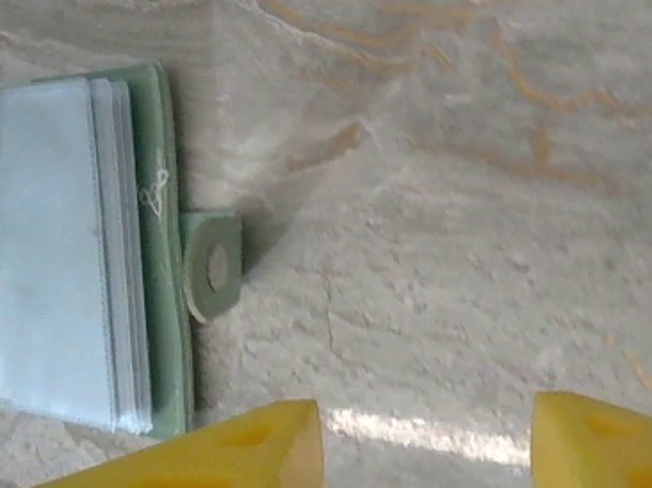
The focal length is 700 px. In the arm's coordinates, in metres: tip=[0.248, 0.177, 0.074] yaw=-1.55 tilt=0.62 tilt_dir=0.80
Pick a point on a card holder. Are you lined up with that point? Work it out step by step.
Card holder: at (43, 255)
Spot straight below the gripper: (552, 329)
Gap right in the picture ≈ -0.138 m
Gap up in the picture ≈ 0.012 m
Picture right, in the arm's axes = (cos(yaw), sin(yaw)) = (cos(-1.55), sin(-1.55)) = (0.021, -1.000)
Picture up, in the arm's axes = (-sin(yaw), cos(yaw)) = (1.000, 0.021)
Move = gap right * picture right + gap up * picture up = -0.138 * (0.021, -1.000) + 0.012 * (1.000, 0.021) = (0.009, 0.138) m
New position = tip + move = (0.248, 0.177) + (0.009, 0.138) = (0.257, 0.315) m
Length of the move = sqrt(0.009^2 + 0.138^2) = 0.138 m
Lined up (within 0.02 m)? 0.138 >= 0.02, so no
